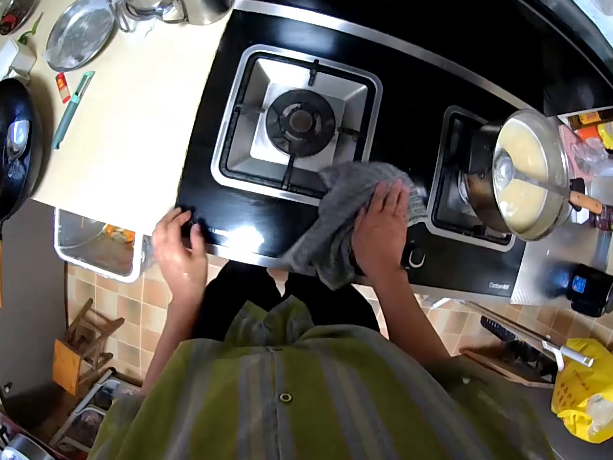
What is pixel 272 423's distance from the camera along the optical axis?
0.219m

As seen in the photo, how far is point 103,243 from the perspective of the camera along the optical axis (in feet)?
2.270

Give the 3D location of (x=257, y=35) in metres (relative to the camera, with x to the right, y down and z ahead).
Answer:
(-0.192, -0.758, 0.986)

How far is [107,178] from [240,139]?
0.961 feet

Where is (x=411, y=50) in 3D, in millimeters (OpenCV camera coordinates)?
(227, -382, 533)

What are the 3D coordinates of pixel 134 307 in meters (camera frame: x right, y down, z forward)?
(-0.867, 0.405, 1.306)

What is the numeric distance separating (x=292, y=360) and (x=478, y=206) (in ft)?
1.373

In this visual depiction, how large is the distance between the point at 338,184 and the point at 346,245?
0.352 ft

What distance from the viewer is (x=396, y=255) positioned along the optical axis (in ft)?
1.542

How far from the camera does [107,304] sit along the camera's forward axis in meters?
1.251

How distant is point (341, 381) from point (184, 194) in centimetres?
64.4

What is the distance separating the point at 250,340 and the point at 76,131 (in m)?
0.546

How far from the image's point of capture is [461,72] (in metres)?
0.545

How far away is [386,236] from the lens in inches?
18.93

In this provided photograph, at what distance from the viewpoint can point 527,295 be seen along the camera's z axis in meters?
0.654

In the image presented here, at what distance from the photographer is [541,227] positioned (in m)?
0.462

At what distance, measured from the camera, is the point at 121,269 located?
23.44 inches
